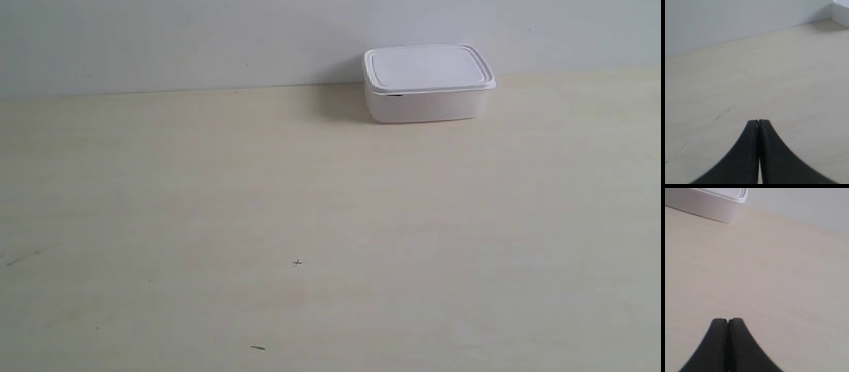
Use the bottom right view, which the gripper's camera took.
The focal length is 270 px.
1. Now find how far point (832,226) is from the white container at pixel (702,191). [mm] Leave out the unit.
330
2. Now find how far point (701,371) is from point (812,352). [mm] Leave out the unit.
310
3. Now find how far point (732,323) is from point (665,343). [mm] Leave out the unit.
218
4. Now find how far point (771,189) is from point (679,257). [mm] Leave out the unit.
314
